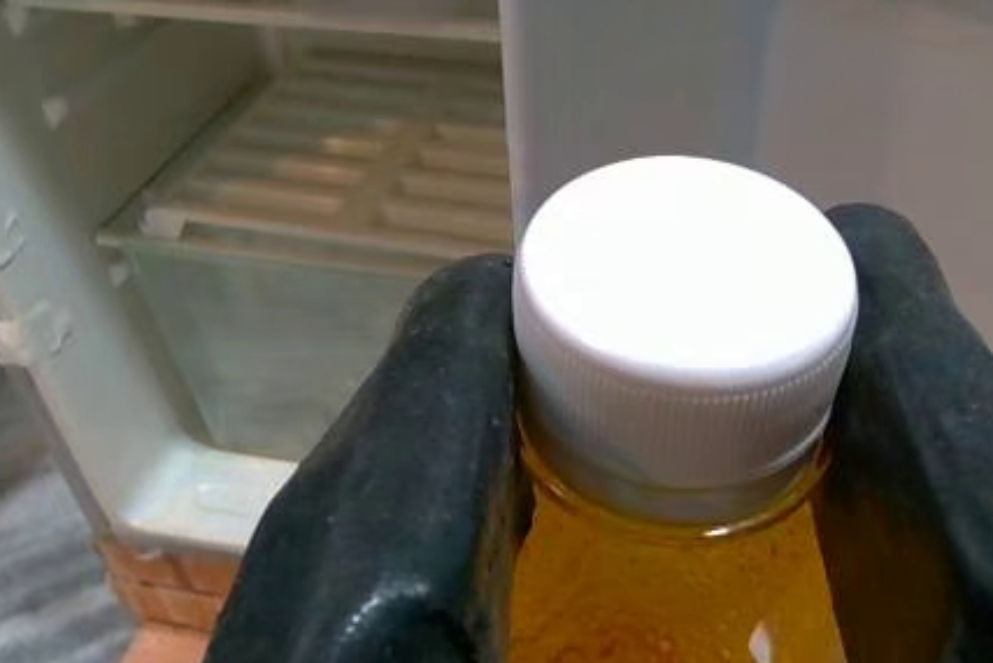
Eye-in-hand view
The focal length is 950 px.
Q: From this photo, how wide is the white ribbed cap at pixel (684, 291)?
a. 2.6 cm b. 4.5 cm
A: a
